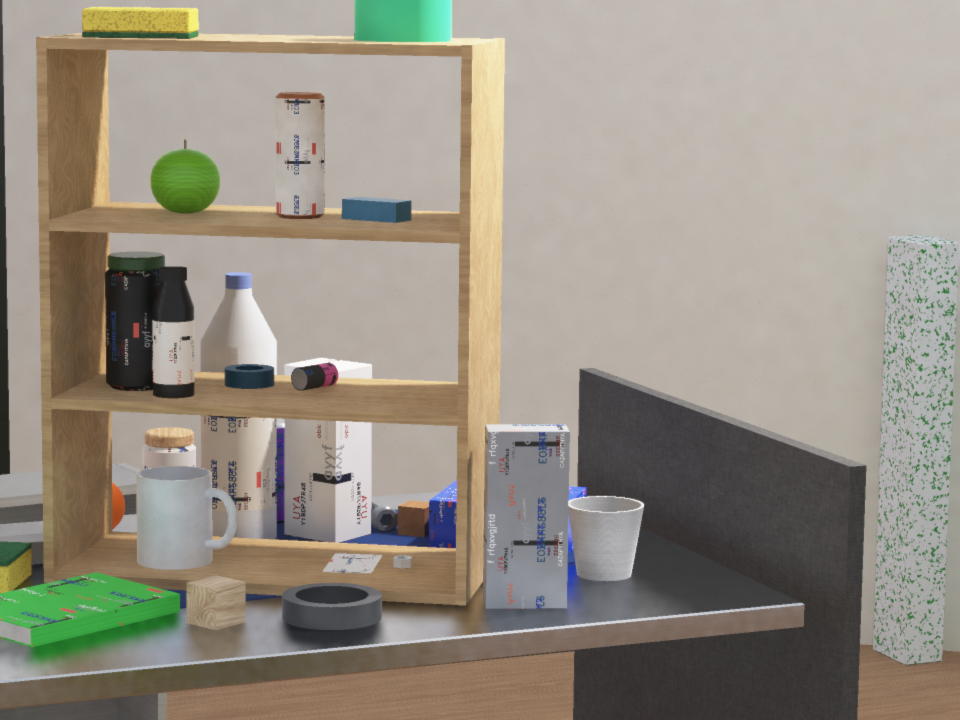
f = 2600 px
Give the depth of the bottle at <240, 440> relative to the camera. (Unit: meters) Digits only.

2.99

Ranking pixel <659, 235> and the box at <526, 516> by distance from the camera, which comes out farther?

pixel <659, 235>

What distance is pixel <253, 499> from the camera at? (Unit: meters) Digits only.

3.01

